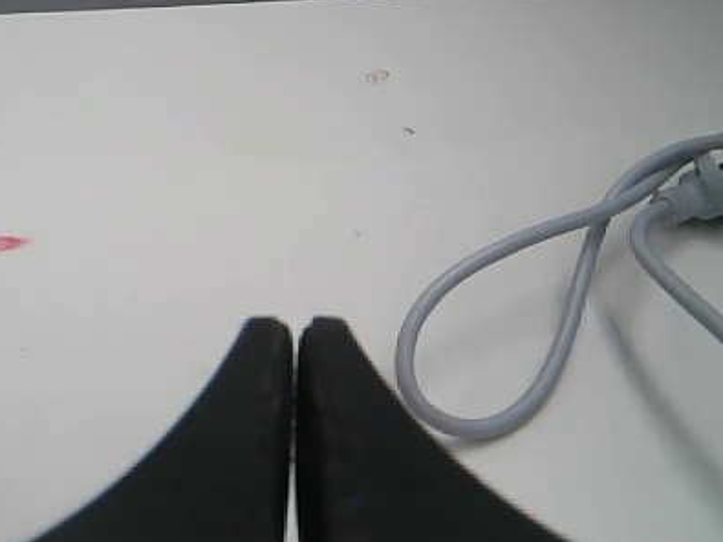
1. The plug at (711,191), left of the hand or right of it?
Right.
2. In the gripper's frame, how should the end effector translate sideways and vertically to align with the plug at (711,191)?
Right: 19.0 cm, down: 7.4 cm.
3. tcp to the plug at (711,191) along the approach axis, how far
Around 26.9 cm.
